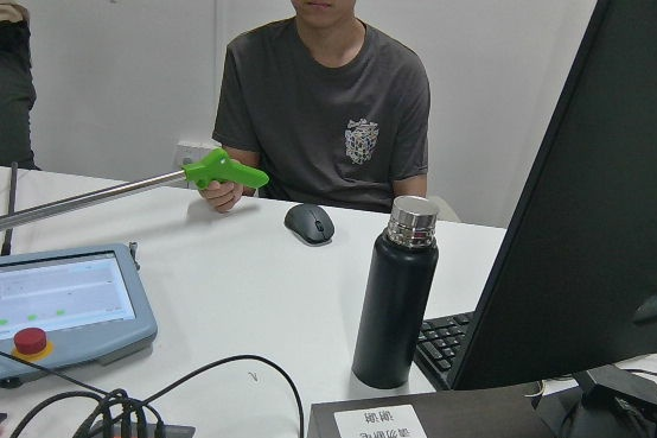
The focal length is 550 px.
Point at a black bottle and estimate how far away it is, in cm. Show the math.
Position in the image: (404, 260)
Opposite edges: (366, 286), (427, 298)
Size in the image = √((427 - 366)² + (298 - 286)²) = 62 px
True size ≈ 6.7 cm
Distance from the camera = focal length × true size / size in the image = 550 × 6.7 / 62 = 59.4 cm
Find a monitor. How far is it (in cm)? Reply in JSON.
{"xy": [636, 213], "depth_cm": 40.9}
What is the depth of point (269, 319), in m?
0.722
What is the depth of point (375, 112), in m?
1.193
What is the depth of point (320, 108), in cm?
118.1
